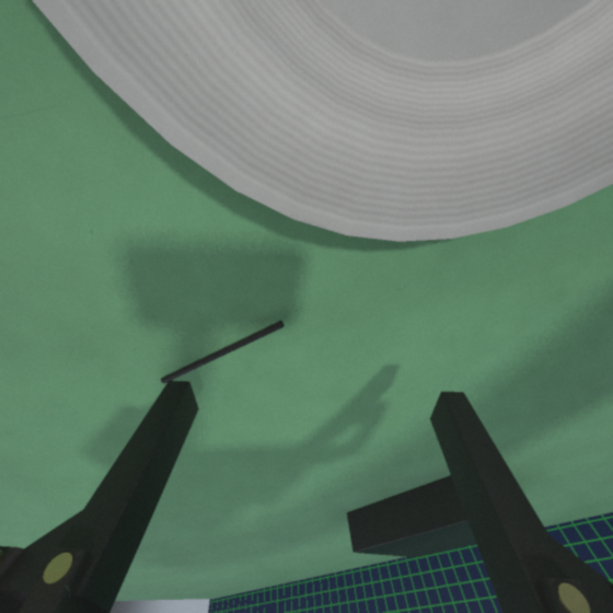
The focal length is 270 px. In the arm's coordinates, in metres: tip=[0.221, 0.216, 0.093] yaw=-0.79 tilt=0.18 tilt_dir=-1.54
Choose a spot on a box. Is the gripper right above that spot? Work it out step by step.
Box: at (412, 522)
Where the gripper would land: (306, 347)
Gap right in the image ~ 0.095 m
Gap up in the image ~ -0.222 m
Image right, in the arm's axes = (cos(yaw), sin(yaw)) = (cos(-0.79), sin(-0.79)) = (0.704, -0.710)
Image up, in the arm's axes = (-sin(yaw), cos(yaw)) = (0.710, 0.704)
Move = gap right * image right + gap up * image up = 0.095 * (0.704, -0.710) + (-0.222) * (0.710, 0.704) = (-0.091, -0.224) m
Target = tip + move = (0.221, 0.216) + (-0.091, -0.224) = (0.130, -0.008) m
Distance to move = sqrt((-0.091)**2 + (-0.224)**2) = 0.242 m
Lined up (within 0.02 m)? 0.242 >= 0.02, so no
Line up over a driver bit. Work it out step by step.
Driver bit: at (223, 351)
Where the gripper would land: (306, 347)
Gap right in the image ~ -0.035 m
Gap up in the image ~ 0.003 m
Image right, in the arm's axes = (cos(yaw), sin(yaw)) = (cos(-0.79), sin(-0.79)) = (0.704, -0.710)
Image up, in the arm's axes = (-sin(yaw), cos(yaw)) = (0.710, 0.704)
Move = gap right * image right + gap up * image up = -0.035 * (0.704, -0.710) + 0.003 * (0.710, 0.704) = (-0.023, 0.027) m
Target = tip + move = (0.221, 0.216) + (-0.023, 0.027) = (0.198, 0.243) m
Distance to move = sqrt((-0.023)**2 + 0.027**2) = 0.035 m
Lined up before the move (within 0.02 m)? 0.035 >= 0.02, so no
